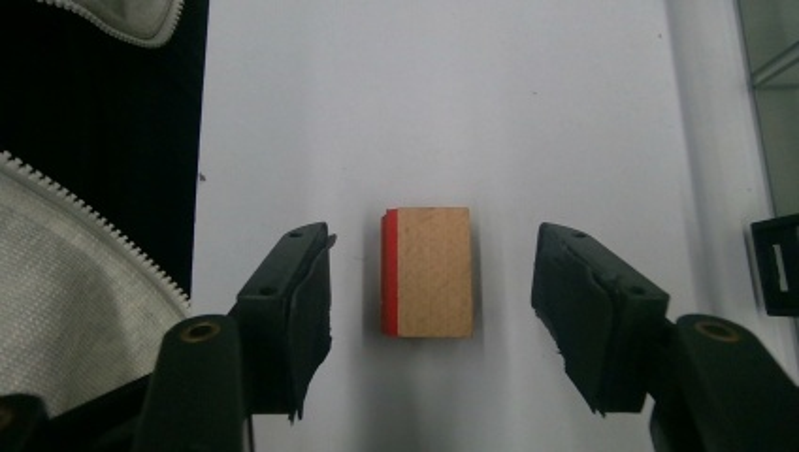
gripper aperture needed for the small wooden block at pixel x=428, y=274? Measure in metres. My estimate is 0.025 m.
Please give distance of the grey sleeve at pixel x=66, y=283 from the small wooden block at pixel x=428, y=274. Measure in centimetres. My estimate is 13.1 cm.
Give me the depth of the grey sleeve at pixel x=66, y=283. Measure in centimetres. About 14.4 cm from the camera.
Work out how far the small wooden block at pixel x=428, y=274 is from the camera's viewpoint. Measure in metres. Around 0.111 m.
